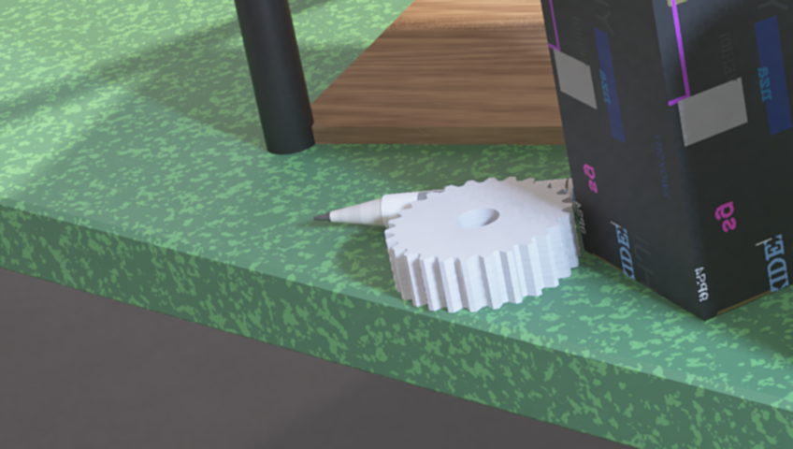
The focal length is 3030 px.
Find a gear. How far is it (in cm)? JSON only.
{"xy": [483, 244], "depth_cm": 89.4}
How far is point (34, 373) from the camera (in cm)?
230.8
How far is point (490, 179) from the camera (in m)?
0.94
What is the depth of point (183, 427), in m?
2.18
